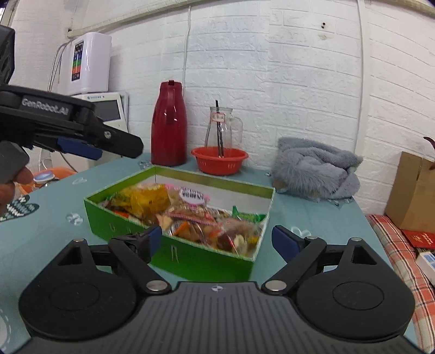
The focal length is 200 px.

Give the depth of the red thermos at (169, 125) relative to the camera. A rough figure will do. Roughly 26 in.
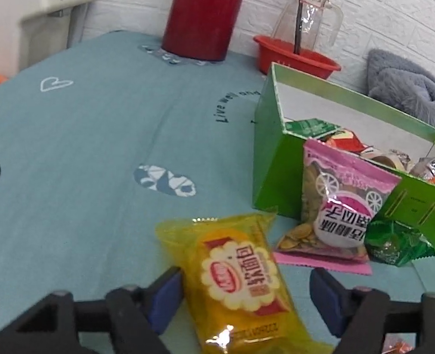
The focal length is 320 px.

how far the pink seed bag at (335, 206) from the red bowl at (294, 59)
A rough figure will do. About 17 in.
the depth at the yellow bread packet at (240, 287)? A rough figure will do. 5 in or so.
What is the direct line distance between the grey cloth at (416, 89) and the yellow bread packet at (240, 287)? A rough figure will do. That's roughly 25 in.
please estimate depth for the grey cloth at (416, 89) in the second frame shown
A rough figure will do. Its depth is about 22 in.
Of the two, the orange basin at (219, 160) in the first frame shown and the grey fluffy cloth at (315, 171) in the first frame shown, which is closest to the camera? The grey fluffy cloth is closer to the camera.
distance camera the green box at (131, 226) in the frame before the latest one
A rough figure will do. I'd say 10 in.
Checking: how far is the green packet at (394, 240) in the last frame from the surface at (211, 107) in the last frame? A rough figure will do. Best guess: 10 in.
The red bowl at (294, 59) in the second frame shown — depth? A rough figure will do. Roughly 21 in.
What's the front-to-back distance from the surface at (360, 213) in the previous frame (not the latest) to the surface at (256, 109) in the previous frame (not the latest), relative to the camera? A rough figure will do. My estimate is 10 in.
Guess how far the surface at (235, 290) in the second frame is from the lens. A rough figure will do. Depth: 5 in.
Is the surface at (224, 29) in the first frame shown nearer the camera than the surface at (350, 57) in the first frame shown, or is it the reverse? The surface at (350, 57) in the first frame shown is closer to the camera.
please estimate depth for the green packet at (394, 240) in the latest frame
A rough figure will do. The green packet at (394, 240) in the latest frame sits about 9 in away.
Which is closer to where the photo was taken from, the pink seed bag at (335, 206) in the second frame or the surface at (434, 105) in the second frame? That's the pink seed bag at (335, 206) in the second frame.
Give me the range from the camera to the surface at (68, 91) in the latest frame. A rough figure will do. It's about 14 in away.
